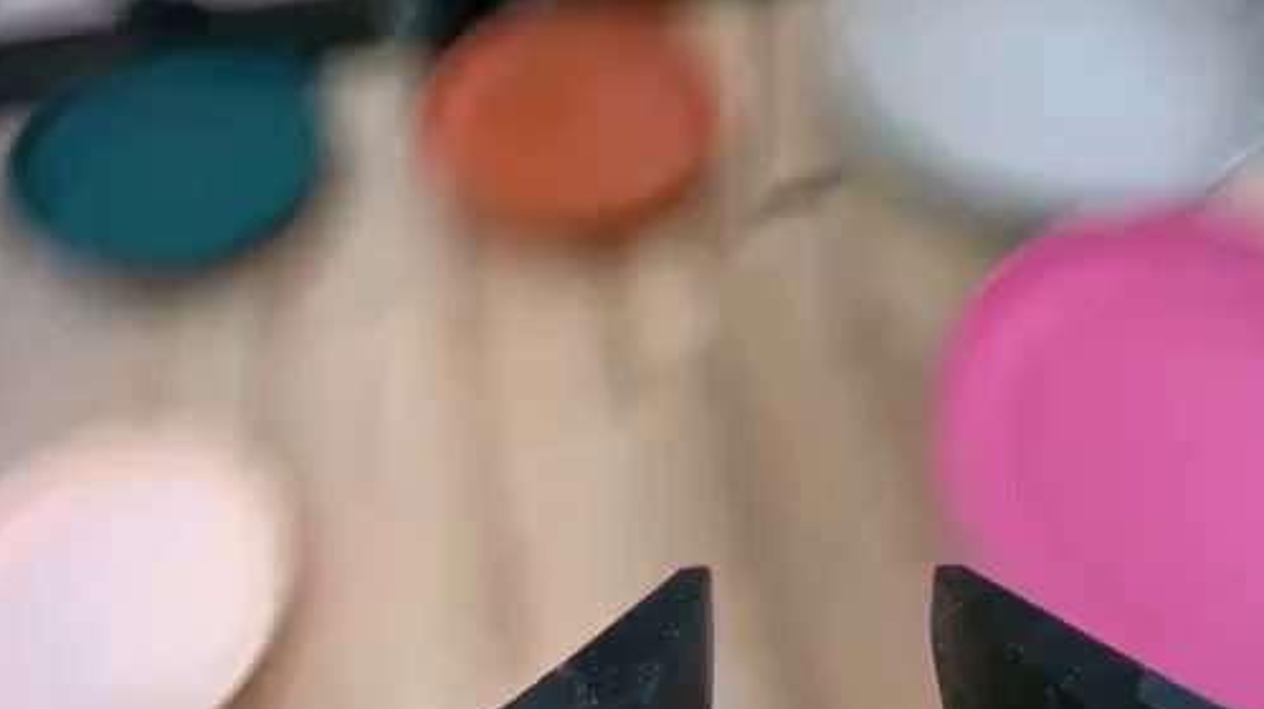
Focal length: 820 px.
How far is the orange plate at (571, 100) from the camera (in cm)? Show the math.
Actual size ~ 19.4 cm
Edge pixels: (421, 121), (713, 121)
Apparent size = 713 - 421 = 292 px
Distance from the camera = focal length * actual size / apparent size = 820 * 19.4 / 292 = 54.5 cm
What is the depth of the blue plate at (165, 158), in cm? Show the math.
Actual size ~ 20.2 cm
Edge pixels: (11, 159), (320, 159)
Apparent size = 320 - 11 = 309 px
Distance from the camera = focal length * actual size / apparent size = 820 * 20.2 / 309 = 53.6 cm
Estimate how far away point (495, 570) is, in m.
0.424
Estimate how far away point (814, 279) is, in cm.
50.8
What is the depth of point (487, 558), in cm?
42.8
